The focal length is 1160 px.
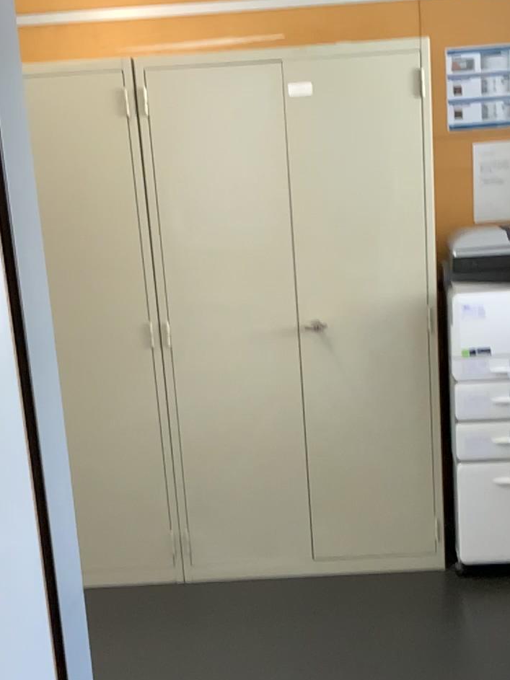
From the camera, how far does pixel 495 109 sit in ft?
14.7

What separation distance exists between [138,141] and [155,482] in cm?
122

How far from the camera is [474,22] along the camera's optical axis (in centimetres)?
441

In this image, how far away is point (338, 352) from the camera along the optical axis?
13.7 feet

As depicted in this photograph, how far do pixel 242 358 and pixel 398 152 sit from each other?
91 cm

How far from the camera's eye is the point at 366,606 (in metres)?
3.98

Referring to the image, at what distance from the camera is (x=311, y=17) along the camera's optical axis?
4.48 m

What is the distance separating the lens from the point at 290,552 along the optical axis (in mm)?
4287

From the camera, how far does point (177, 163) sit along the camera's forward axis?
4.11 m

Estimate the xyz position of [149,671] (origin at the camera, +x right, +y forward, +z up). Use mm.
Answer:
(-333, 3582, -1042)

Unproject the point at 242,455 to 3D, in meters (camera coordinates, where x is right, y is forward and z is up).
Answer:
(-0.05, 4.26, -0.43)

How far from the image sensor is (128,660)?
369cm

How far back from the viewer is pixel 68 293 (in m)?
4.24

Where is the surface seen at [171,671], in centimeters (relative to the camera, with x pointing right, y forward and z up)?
(-26, 357, -104)
